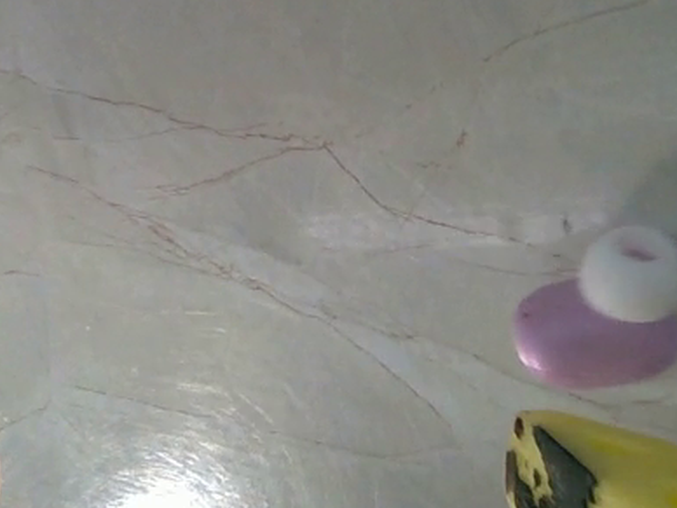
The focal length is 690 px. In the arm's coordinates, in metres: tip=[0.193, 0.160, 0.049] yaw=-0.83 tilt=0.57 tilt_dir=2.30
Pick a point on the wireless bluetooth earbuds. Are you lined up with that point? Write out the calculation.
Wireless bluetooth earbuds: pixel (604, 318)
Spot straight below the gripper: (375, 292)
Error right in the image ≈ 0.037 m
Error up in the image ≈ 0.009 m (measured in the arm's xy plane; from this camera angle, the point appears below the landing spot)
Image right, in the arm's axes = (cos(yaw), sin(yaw)) = (cos(-0.83), sin(-0.83)) = (0.675, -0.738)
Image up, in the arm's axes = (-sin(yaw), cos(yaw)) = (0.738, 0.675)
Move = error right · image right + error up · image up = 0.037 · (0.675, -0.738) + 0.009 · (0.738, 0.675) = (0.032, -0.021) m
New position = tip + move = (0.193, 0.160) + (0.032, -0.021) = (0.225, 0.139) m
Length of the move = √(0.032² + (-0.021)²) = 0.038 m
Lined up (within 0.02 m)? 0.038 ≥ 0.02, so no
